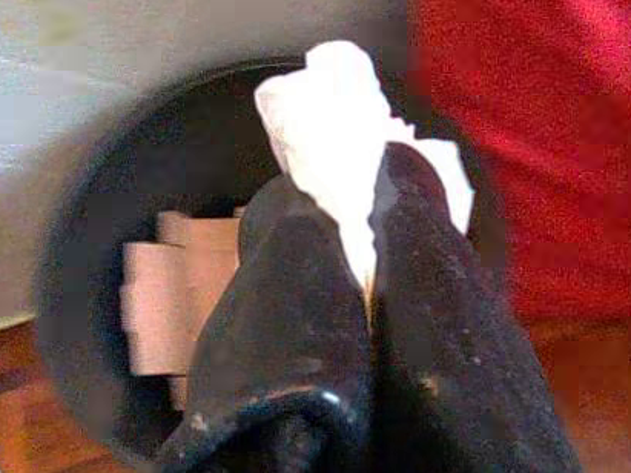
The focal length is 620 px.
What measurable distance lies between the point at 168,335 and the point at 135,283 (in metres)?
0.046

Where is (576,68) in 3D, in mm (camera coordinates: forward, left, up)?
(335, -141, 91)

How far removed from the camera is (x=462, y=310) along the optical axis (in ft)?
0.198

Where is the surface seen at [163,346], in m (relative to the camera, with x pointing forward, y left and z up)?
(0.454, 0.111, -0.080)

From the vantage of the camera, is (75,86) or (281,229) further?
(75,86)

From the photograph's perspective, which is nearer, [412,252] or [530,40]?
[412,252]

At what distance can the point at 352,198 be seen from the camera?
72mm

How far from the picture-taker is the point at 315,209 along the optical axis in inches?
2.74

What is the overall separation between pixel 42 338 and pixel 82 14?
0.202m

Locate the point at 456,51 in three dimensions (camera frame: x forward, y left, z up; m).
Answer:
(0.386, -0.087, 0.114)

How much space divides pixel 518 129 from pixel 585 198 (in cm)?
7.4

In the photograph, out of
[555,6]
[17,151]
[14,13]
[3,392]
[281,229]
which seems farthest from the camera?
[3,392]

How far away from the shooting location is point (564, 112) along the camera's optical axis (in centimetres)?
36.2

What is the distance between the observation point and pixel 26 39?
404 millimetres

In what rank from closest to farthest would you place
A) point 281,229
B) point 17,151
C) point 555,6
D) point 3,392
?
point 281,229 < point 555,6 < point 17,151 < point 3,392

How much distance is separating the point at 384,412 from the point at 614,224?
16.85 inches

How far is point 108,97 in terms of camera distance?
18.04 inches

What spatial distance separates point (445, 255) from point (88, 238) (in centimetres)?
38.5

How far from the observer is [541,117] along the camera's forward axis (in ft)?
1.223

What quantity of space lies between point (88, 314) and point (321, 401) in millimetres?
388

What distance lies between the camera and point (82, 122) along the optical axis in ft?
1.551

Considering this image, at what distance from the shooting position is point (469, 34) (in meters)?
0.369

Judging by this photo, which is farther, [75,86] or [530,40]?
[75,86]
